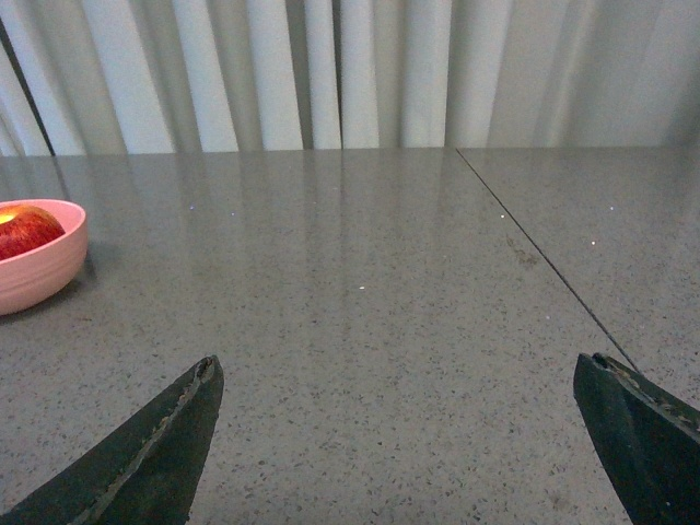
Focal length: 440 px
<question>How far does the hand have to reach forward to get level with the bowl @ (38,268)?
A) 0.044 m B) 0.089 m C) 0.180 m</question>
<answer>C</answer>
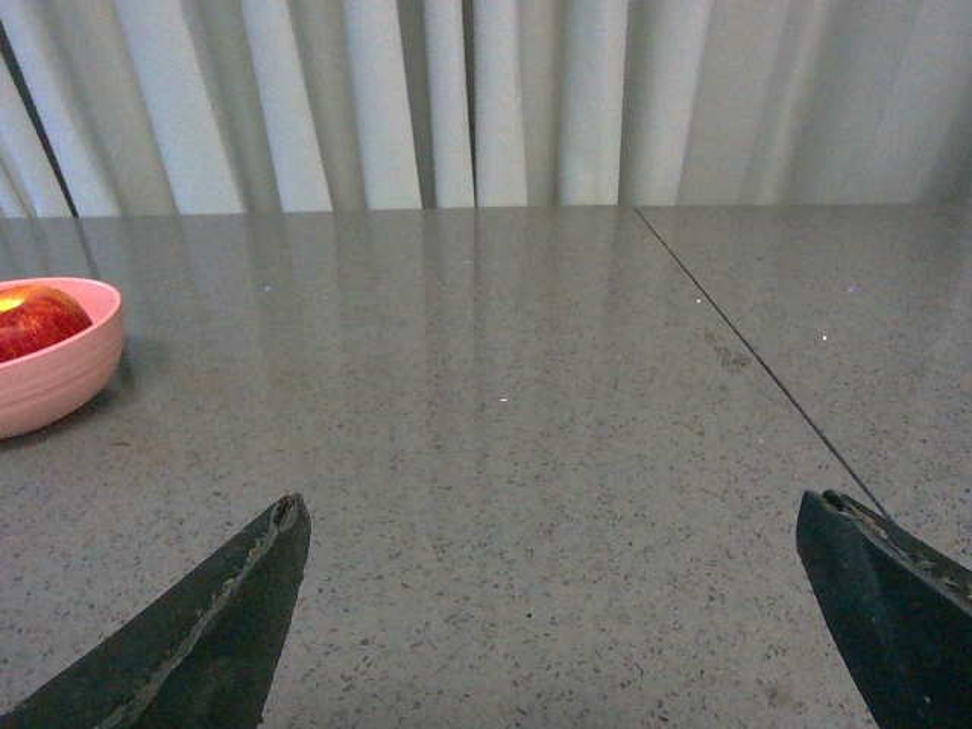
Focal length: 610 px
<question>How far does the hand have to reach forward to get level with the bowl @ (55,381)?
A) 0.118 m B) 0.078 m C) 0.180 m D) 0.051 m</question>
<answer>C</answer>
